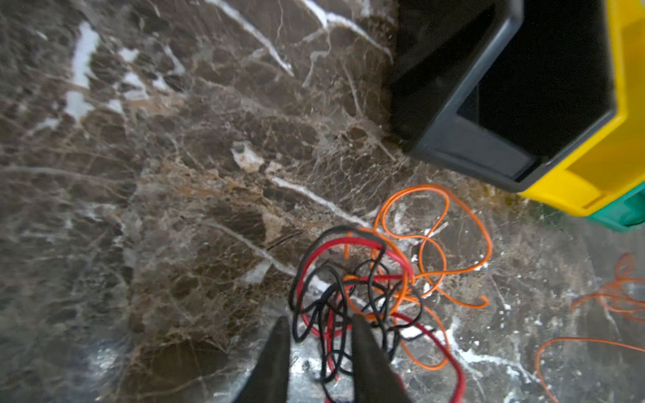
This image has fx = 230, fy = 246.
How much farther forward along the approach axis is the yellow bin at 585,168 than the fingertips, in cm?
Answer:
Approximately 14.9cm
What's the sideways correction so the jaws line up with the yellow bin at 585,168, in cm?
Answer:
Right 26.7cm
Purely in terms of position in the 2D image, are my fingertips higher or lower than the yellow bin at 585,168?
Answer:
Lower
